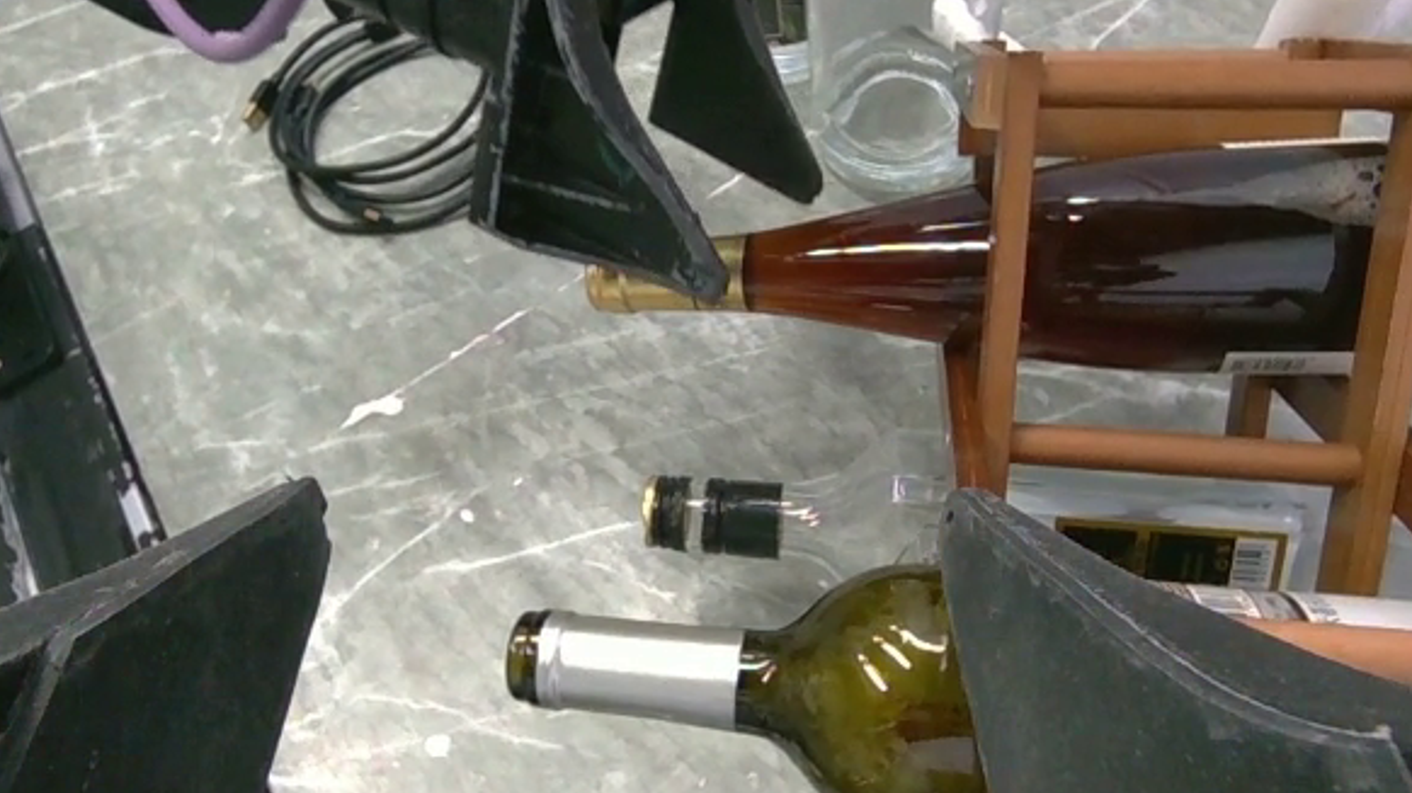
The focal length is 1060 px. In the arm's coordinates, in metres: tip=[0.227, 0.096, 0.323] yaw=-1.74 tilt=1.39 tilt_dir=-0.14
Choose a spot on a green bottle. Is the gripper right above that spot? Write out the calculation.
Green bottle: at (838, 687)
Where the gripper would land: (741, 740)
Error right in the picture ≈ 0.028 m
Error up in the picture ≈ 0.010 m
Picture right, in the arm's axes = (cos(yaw), sin(yaw)) = (cos(-1.74), sin(-1.74)) = (-0.168, -0.986)
Picture up, in the arm's axes = (-sin(yaw), cos(yaw)) = (0.986, -0.168)
Move = error right × picture right + error up × picture up = 0.028 × (-0.168, -0.986) + 0.010 × (0.986, -0.168) = (0.005, -0.029) m
Target = tip + move = (0.227, 0.096) + (0.005, -0.029) = (0.232, 0.067) m
Distance to move = √(0.005² + (-0.029)²) = 0.029 m
Lined up (within 0.02 m)? 0.029 ≥ 0.02, so no
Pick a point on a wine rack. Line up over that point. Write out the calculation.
Wine rack: at (1088, 105)
Where the gripper would land: (741, 740)
Error right in the picture ≈ 0.109 m
Error up in the picture ≈ 0.152 m
Picture right, in the arm's axes = (cos(yaw), sin(yaw)) = (cos(-1.74), sin(-1.74)) = (-0.168, -0.986)
Picture up, in the arm's axes = (-sin(yaw), cos(yaw)) = (0.986, -0.168)
Move = error right × picture right + error up × picture up = 0.109 × (-0.168, -0.986) + 0.152 × (0.986, -0.168) = (0.132, -0.133) m
Target = tip + move = (0.227, 0.096) + (0.132, -0.133) = (0.359, -0.037) m
Distance to move = √(0.132² + (-0.133)²) = 0.187 m
Lined up before moving (within 0.02 m)? 0.187 ≥ 0.02, so no
